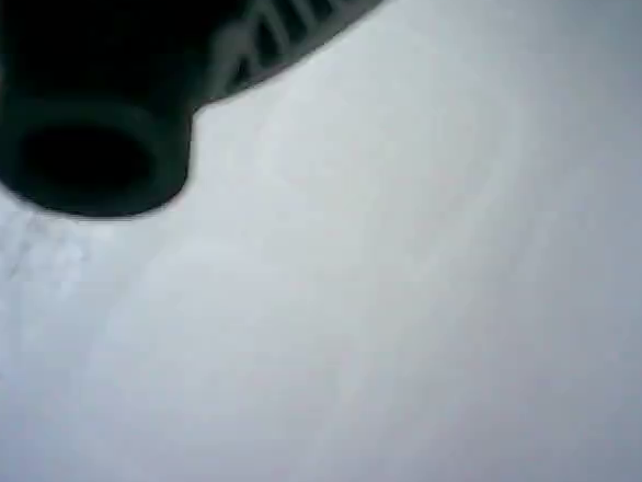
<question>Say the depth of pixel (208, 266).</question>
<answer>25.7 centimetres</answer>
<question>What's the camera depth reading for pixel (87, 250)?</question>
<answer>25.2 centimetres</answer>
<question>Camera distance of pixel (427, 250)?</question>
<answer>26.4 centimetres</answer>
